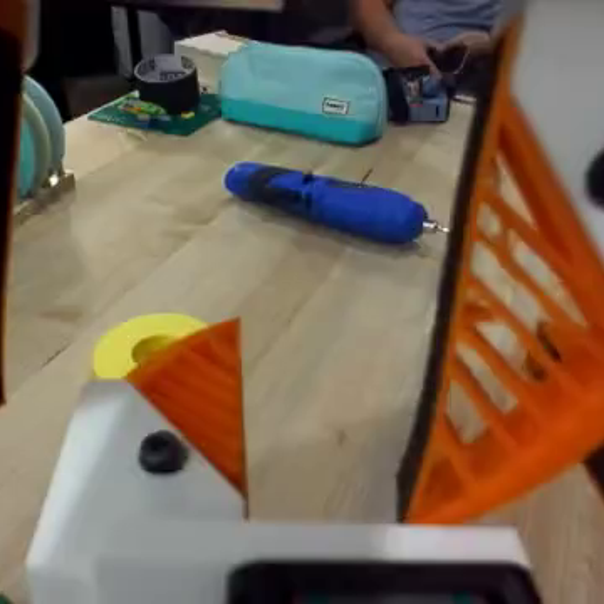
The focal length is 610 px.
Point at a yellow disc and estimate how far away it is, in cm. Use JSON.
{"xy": [145, 333], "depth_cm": 43.8}
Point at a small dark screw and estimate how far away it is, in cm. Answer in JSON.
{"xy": [165, 453], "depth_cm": 10.9}
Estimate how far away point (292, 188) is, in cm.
58.9
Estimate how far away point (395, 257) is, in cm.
54.8
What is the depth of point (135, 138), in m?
0.792
